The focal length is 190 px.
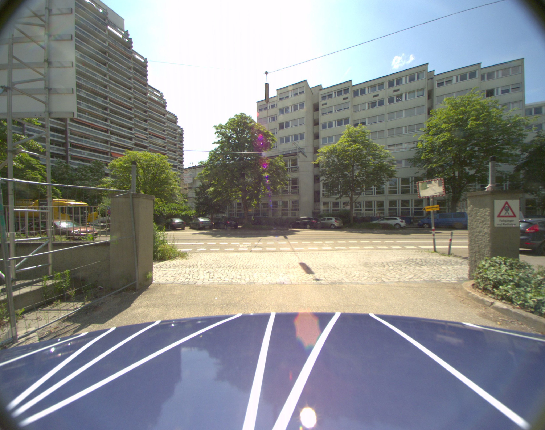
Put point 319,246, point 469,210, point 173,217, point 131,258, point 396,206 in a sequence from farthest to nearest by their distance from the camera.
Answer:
1. point 396,206
2. point 173,217
3. point 319,246
4. point 469,210
5. point 131,258

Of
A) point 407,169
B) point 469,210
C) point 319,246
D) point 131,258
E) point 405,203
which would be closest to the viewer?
point 131,258

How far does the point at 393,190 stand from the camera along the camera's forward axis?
36405 millimetres

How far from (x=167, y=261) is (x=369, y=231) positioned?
19318mm

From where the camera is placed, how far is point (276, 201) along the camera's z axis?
108ft

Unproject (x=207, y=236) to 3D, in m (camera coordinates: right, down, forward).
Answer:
(-5.44, 1.61, 15.86)

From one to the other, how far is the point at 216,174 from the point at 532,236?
24.7m

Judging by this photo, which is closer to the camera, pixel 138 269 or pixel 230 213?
pixel 138 269

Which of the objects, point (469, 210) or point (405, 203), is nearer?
point (469, 210)

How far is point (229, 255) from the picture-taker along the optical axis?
8893mm

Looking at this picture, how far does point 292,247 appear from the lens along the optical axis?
1063 centimetres

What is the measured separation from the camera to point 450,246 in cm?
711

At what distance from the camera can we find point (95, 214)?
3.95 meters

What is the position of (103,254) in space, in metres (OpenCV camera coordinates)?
(-3.23, 0.70, 3.64)

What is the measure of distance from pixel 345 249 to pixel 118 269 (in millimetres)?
9106

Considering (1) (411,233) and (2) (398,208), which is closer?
(1) (411,233)

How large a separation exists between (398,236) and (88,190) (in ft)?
162

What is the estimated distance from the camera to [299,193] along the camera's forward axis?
3104 cm

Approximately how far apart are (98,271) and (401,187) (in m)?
42.7

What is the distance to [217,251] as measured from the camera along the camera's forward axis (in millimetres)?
10049

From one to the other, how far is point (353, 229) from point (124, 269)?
22285 millimetres

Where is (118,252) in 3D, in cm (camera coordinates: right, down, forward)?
(-303, 68, 374)

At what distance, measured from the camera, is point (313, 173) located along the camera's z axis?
3716cm
